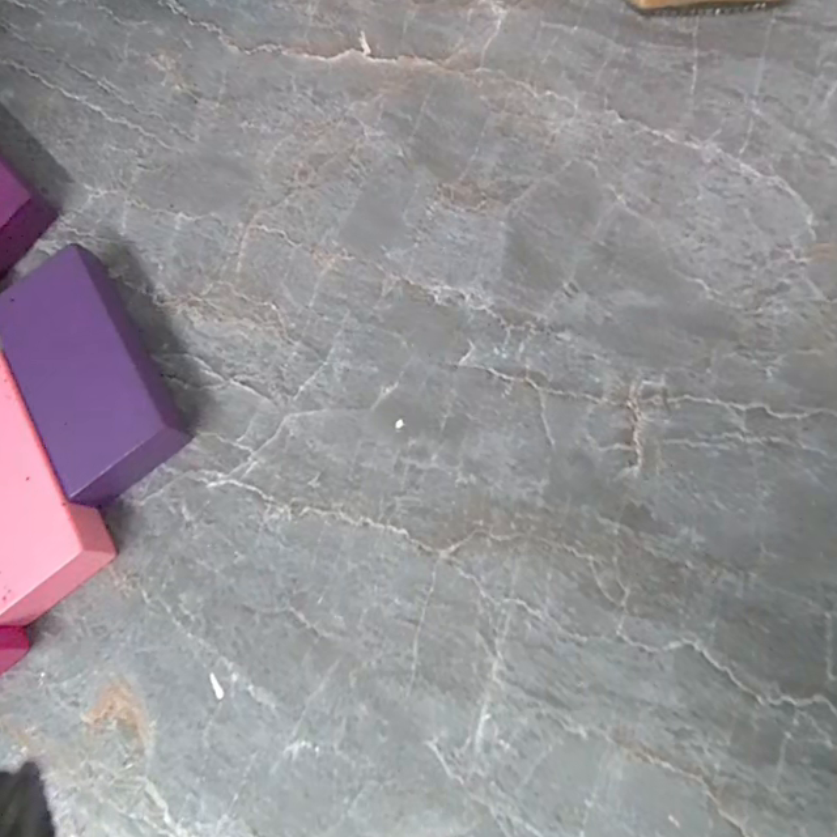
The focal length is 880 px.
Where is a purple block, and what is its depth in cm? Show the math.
Pixel: (110, 428)
Endpoints: (30, 272), (136, 482)
Span in pixels = √((136 - 30)² + (482 - 272)²) = 235 px
Real span ≈ 6.3 cm
Depth = focal length × real span / span in pixels = 880 × 6.3 / 235 = 23.6 cm
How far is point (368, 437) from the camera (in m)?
0.22
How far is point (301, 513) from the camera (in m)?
0.22
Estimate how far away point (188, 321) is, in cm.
24.1
